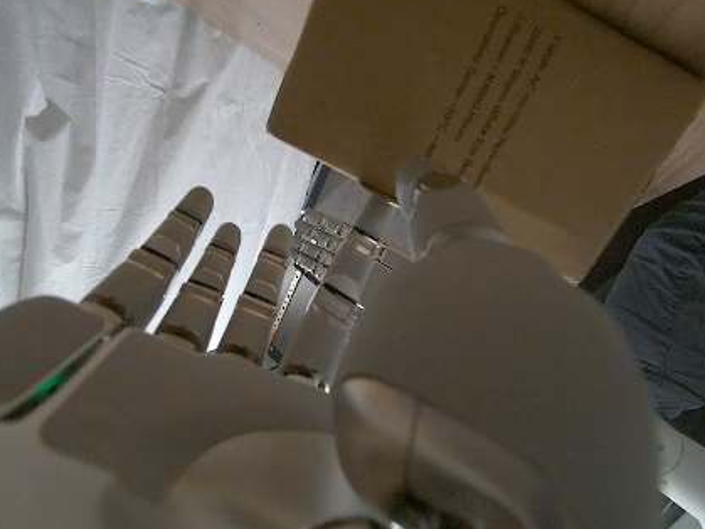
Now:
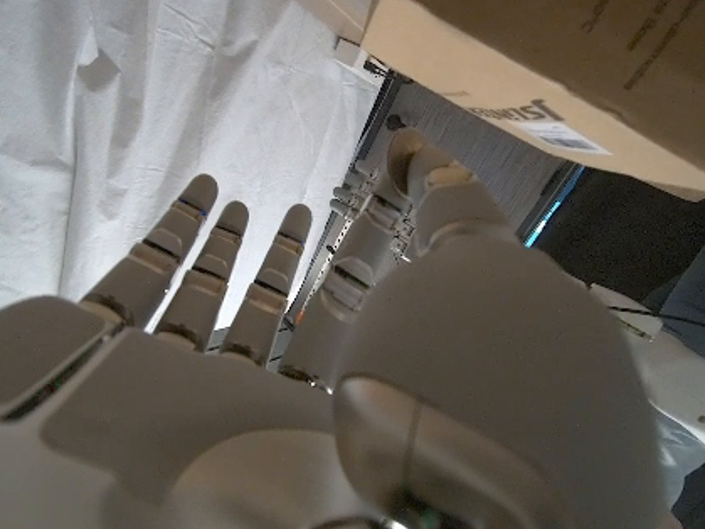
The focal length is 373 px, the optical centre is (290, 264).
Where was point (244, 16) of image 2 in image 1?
[194, 60]
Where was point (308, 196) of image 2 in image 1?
[272, 222]
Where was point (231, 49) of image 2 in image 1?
[182, 92]
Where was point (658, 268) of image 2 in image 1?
[596, 273]
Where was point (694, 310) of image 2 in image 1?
[626, 312]
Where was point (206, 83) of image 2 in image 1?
[159, 124]
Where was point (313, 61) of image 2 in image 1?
[265, 97]
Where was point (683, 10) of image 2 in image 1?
[487, 151]
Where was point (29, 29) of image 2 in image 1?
out of view
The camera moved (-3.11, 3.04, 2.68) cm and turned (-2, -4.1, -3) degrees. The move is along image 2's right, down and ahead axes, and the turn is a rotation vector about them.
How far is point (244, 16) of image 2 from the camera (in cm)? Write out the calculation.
Same point in image 1: (194, 60)
Lens distortion: small, but non-square pixels can throw off triangulation
Estimated depth ≈ 73.5 cm
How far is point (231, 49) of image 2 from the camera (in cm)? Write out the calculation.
Same point in image 1: (182, 92)
Lens distortion: small, but non-square pixels can throw off triangulation
Estimated depth ≈ 75.0 cm
